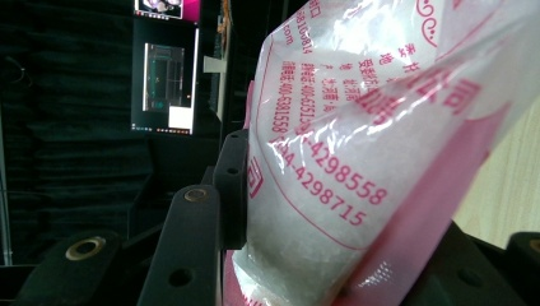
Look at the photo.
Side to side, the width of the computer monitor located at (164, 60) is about 16.3 in.
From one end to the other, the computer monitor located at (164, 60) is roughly 28.5 in.
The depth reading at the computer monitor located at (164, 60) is 71.4 in.
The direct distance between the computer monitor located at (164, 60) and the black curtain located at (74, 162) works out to 43.1 in.
